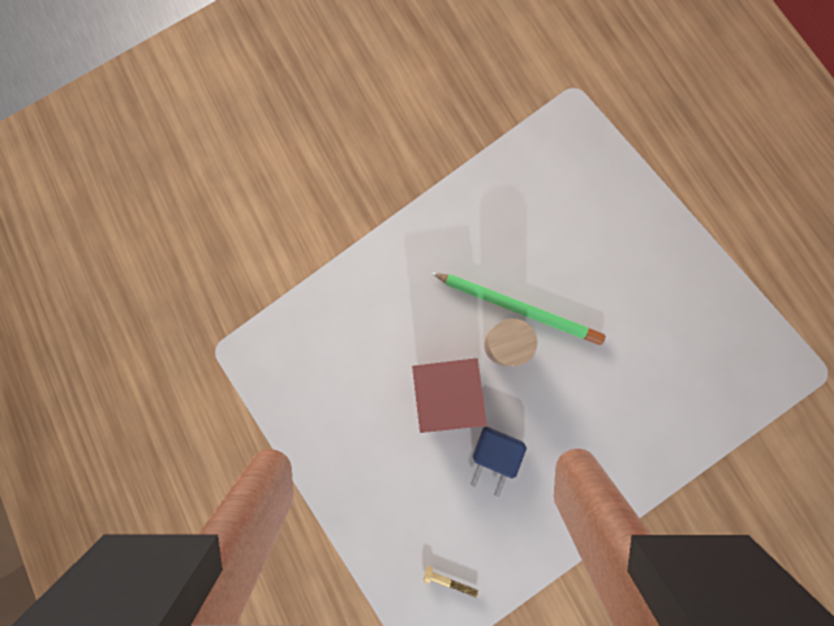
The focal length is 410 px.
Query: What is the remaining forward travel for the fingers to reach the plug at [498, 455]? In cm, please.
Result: 17.3
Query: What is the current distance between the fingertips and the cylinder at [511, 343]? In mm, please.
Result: 182
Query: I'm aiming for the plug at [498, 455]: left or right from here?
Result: right
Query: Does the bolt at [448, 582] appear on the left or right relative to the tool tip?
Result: right
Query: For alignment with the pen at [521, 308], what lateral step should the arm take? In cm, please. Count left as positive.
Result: -7.9
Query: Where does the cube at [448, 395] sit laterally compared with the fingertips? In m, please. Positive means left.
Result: -0.019
